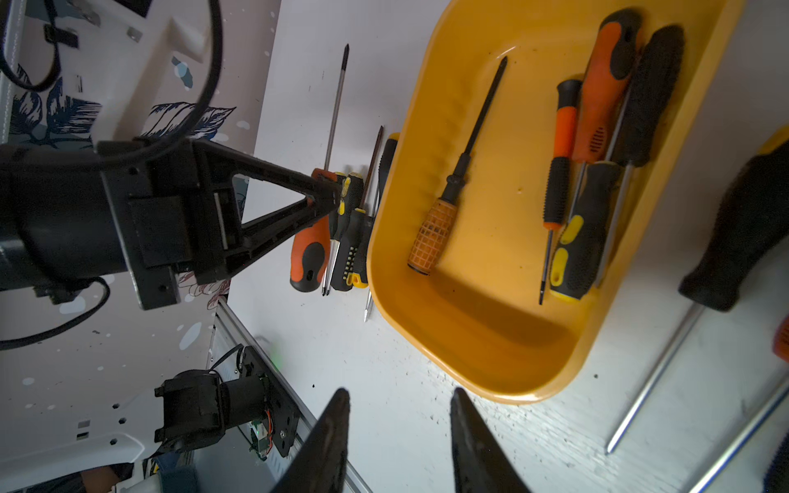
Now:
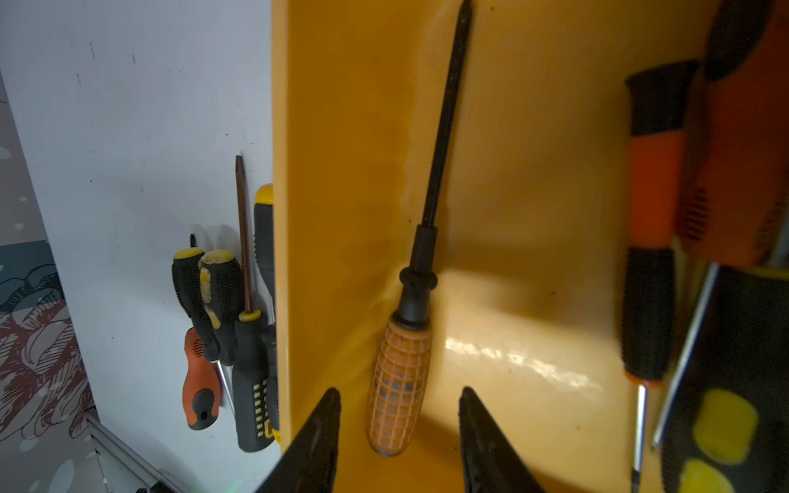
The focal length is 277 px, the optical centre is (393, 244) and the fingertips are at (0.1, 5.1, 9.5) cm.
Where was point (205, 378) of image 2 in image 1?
[321, 234]
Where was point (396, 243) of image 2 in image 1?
[448, 167]
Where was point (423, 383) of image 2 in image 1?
[446, 236]
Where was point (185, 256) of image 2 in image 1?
[339, 174]
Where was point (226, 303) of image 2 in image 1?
[351, 201]
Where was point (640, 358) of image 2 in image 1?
[549, 211]
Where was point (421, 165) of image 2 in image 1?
[470, 125]
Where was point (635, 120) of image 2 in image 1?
[558, 104]
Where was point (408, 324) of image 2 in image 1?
[446, 200]
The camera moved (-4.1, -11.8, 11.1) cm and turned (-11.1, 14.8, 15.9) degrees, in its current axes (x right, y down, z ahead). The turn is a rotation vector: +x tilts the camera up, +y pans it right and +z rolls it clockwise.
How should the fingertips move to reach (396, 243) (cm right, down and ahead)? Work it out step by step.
Match in image 1: (448, 167)
Lens distortion: small, but non-square pixels can throw off triangulation
Estimated depth ≈ 12.9 cm
Right of the camera = (x - centre x) * depth / focal length = (396 - 393) * 12.9 / 277 = 0.1 cm
Down from the camera = (y - centre y) * depth / focal length = (243 - 244) * 12.9 / 277 = 0.0 cm
From the fingertips = (right, down, depth) - fingertips = (0.1, 0.0, 12.9) - (0.1, 5.1, 9.5) = (0.0, -5.1, 3.4) cm
If I closed now, would that point be between the fingertips? no
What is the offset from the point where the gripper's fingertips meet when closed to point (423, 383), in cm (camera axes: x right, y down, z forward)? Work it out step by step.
Match in image 1: (446, 236)
Lens distortion: small
With the camera's turn undone = (446, 236) rotated by (11.1, -14.8, -15.9) degrees = (363, 178)
Parallax in y = 178 - 383 = -205 px
Pixels from centre = 178 - 244 = -66 px
Depth = (focal length * move down - pixels from centre * move ahead) / parallax = (277 * (-11.8) - (-66) * 11.1) / (-205) = (-3268.6 - (-732.6)) / (-205) = -2536 / (-205) = 12.4 cm
Right of the camera ≈ 1.3 cm
Down from the camera ≈ 5.8 cm
From the fingertips = (right, down, depth) - fingertips = (1.3, 5.8, 12.4) - (0.1, 5.1, 9.5) = (1.2, 0.7, 2.9) cm
If I closed now, would that point be between the fingertips? no
